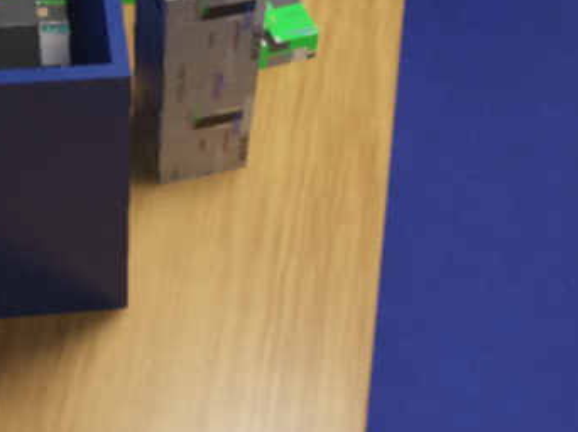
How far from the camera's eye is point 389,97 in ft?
3.254

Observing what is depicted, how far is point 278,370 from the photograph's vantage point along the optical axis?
83.2 cm

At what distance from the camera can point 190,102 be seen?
0.856 m

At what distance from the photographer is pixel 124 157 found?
72.5 centimetres

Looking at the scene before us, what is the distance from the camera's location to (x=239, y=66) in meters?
0.845

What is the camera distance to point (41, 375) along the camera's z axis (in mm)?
810

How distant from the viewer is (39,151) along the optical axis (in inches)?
27.87

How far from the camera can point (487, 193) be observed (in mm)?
2171
